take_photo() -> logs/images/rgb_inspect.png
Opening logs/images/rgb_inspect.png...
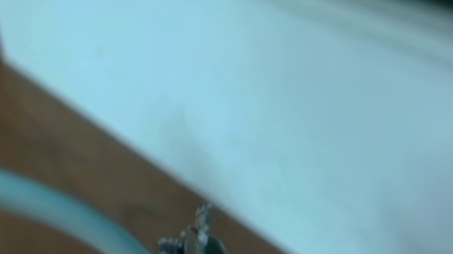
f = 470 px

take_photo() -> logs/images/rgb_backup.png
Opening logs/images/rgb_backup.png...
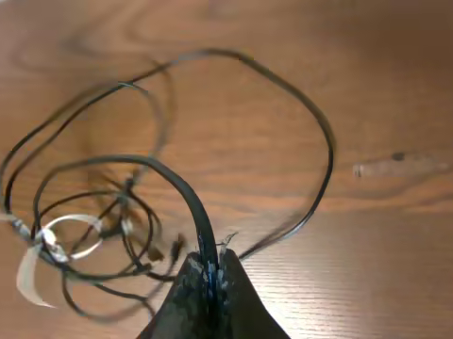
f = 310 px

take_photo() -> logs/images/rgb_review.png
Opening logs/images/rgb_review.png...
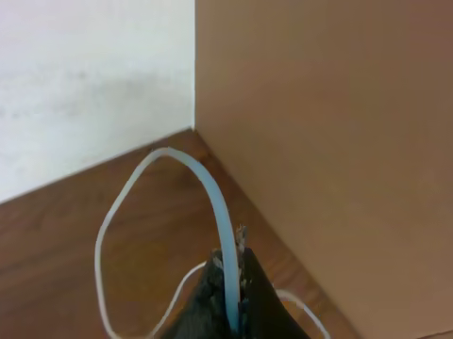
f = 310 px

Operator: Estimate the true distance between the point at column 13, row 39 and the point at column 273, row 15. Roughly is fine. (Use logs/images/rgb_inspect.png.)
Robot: 65 centimeters or so.
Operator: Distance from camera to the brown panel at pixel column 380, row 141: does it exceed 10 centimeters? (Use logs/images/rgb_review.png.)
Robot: Yes
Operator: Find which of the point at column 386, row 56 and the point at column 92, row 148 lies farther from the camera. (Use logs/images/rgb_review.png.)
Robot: The point at column 92, row 148 sits farther back.
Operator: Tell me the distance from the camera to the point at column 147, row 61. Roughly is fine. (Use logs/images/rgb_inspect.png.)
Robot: Approximately 69 centimeters.
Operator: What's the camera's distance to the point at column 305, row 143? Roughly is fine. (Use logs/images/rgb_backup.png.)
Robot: Maybe 34 centimeters.
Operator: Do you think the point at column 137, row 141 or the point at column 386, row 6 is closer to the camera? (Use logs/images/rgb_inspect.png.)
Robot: Pretty sure it's the point at column 386, row 6.
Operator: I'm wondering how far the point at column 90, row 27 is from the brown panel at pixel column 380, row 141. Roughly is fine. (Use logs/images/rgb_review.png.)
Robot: Around 30 centimeters.
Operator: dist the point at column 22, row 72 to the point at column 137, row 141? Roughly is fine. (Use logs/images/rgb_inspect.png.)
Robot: I'd say 36 centimeters.
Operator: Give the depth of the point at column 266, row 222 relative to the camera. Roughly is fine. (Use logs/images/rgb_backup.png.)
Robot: Around 34 centimeters.
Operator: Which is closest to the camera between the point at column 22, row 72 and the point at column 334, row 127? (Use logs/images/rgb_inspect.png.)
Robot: The point at column 334, row 127 is the nearer one.
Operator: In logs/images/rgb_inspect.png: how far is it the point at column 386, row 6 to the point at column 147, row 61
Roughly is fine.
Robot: approx 35 centimeters
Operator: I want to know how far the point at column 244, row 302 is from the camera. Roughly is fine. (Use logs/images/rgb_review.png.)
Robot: The camera is 6 centimeters from the point at column 244, row 302.
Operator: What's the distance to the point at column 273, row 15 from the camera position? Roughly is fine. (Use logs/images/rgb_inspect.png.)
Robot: Approximately 51 centimeters.
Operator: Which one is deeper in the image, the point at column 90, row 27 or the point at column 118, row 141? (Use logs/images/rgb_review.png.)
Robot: It's the point at column 118, row 141.
